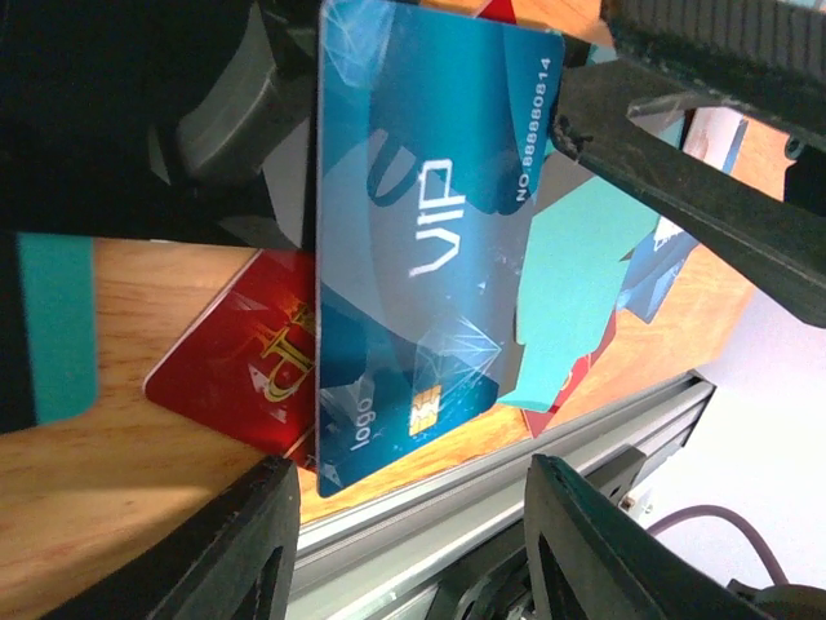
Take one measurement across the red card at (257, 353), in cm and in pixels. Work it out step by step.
Actual span ≈ 3.2 cm
Opposite edges: (223, 432), (302, 253)
Span in the image = sqrt((302 - 223)^2 + (432 - 253)^2) = 196 px
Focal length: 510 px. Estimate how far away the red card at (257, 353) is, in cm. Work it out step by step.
Distance from the camera = focal length * actual span / span in the image = 510 * 3.2 / 196 = 8.3 cm
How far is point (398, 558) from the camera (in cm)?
15.9
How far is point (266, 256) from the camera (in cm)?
7.3
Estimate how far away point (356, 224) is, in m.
0.08
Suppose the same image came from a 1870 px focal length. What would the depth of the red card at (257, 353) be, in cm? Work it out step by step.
Distance from the camera = focal length * actual span / span in the image = 1870 * 3.2 / 196 = 30.5 cm
